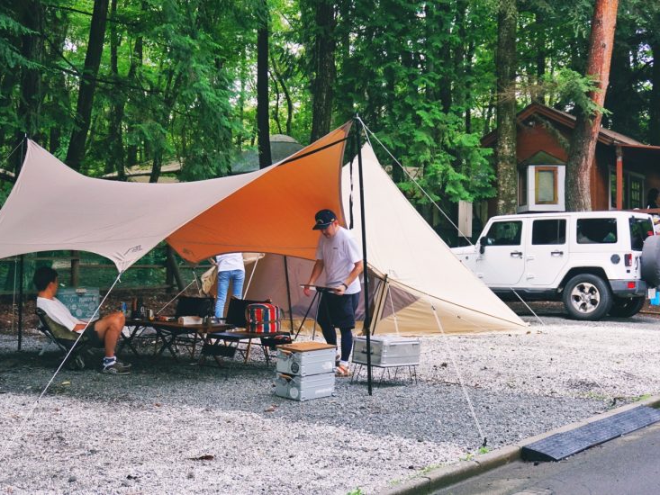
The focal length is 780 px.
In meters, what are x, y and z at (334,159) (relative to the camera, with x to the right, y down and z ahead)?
(0.05, -0.96, 8.59)

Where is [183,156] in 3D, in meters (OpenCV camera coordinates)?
(-2.90, -1.80, 15.44)

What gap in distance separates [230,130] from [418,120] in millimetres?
6354

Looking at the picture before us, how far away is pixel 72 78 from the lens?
47.1ft

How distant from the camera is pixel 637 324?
537 inches

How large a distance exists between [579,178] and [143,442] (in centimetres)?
1431

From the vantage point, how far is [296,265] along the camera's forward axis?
12.1 m

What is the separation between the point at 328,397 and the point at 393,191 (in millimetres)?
4532

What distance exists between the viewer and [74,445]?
5249mm

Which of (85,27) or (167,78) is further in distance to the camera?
(85,27)

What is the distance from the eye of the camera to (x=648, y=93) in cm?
2874

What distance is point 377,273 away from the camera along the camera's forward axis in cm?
1045

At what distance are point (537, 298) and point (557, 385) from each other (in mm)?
6790

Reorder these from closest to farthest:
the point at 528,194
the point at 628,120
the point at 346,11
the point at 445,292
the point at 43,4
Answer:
the point at 445,292 < the point at 43,4 < the point at 346,11 < the point at 528,194 < the point at 628,120

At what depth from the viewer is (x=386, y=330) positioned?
448 inches

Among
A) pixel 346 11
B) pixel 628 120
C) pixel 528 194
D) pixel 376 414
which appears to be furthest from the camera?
pixel 628 120

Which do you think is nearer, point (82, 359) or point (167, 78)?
point (82, 359)

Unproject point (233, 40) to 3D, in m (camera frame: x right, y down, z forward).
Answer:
(-2.79, -5.99, 22.67)

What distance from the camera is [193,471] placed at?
15.2 feet

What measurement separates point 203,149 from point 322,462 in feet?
35.5

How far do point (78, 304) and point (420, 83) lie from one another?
37.9 ft

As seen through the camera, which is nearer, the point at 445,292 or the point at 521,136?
the point at 445,292

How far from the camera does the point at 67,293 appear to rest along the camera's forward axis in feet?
33.4
